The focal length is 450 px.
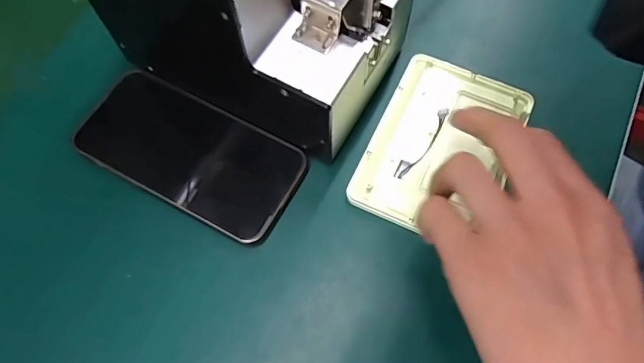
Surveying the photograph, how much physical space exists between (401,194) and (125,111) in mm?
211

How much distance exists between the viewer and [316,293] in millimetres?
299

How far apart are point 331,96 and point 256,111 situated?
75mm

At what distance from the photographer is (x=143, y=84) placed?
354 millimetres

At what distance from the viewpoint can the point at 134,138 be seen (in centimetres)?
33.6

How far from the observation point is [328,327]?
0.290m

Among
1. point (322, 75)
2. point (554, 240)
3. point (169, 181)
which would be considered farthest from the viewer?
point (169, 181)

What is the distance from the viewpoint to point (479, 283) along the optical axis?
0.190 meters

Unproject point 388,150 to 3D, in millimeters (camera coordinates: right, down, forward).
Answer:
(48, -22, 326)

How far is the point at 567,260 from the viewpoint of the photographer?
18.5 centimetres

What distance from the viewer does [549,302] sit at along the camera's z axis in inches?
6.99

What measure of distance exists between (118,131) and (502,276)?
28.0 cm

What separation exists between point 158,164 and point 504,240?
0.243 m

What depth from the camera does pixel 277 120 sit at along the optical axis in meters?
0.337

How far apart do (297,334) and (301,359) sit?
1.5cm

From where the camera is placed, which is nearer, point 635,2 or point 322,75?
point 635,2

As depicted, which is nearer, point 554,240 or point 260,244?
point 554,240

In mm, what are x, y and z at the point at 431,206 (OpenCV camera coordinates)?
(54, 12, 222)

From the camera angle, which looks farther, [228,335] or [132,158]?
[132,158]

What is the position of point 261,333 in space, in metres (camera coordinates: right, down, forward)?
(-0.039, 0.098, 0.292)

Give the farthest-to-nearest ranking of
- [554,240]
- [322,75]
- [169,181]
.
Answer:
[169,181], [322,75], [554,240]

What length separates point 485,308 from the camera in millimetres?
186

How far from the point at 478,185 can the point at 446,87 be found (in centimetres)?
14.4
